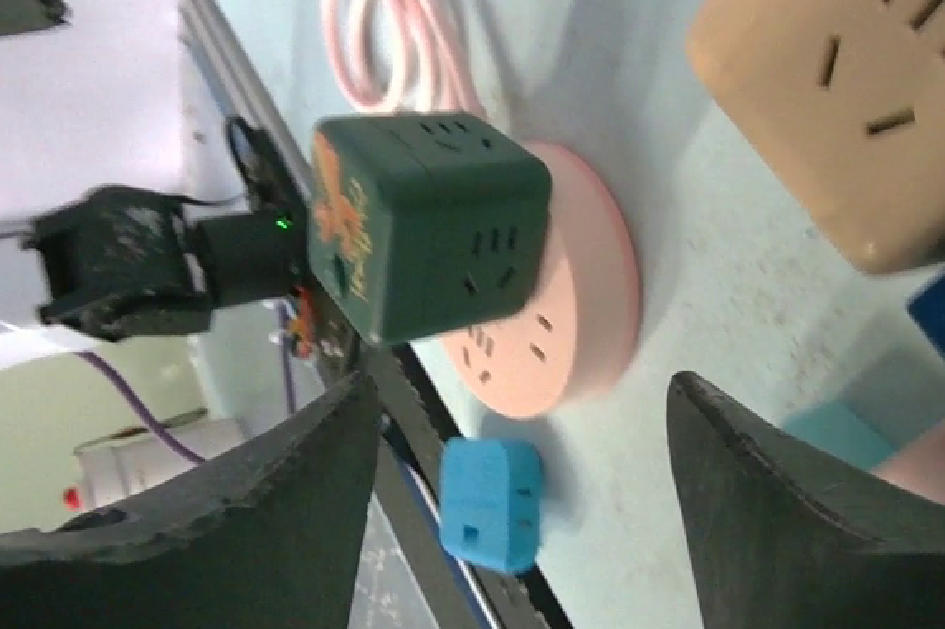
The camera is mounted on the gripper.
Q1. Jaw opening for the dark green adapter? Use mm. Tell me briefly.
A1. Around 75 mm, I'd say.

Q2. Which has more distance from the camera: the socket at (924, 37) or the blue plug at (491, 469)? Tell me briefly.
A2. The blue plug, I'd say.

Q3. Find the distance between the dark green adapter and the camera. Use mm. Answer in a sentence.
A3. That's 194 mm.

